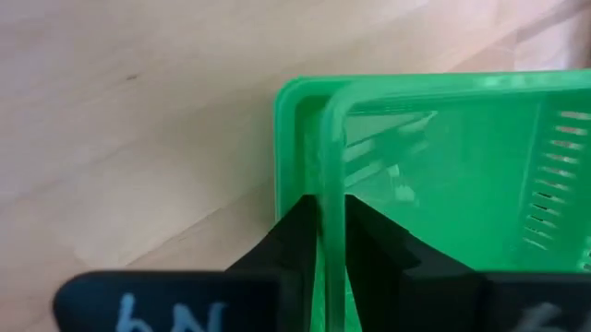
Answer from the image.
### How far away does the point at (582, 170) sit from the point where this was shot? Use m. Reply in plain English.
The distance between the lens and the point at (582, 170) is 0.167 metres.

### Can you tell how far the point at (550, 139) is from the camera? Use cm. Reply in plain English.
The point at (550, 139) lies at roughly 17.5 centimetres from the camera.

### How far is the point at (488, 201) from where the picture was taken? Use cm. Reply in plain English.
The point at (488, 201) has a depth from the camera of 18.5 centimetres.

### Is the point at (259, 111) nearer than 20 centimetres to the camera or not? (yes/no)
yes

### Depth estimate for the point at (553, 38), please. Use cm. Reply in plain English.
Along the camera's viewing axis, the point at (553, 38) is 26.9 centimetres out.

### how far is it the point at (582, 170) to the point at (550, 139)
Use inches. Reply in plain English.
Between the point at (582, 170) and the point at (550, 139), the distance is 0.9 inches.

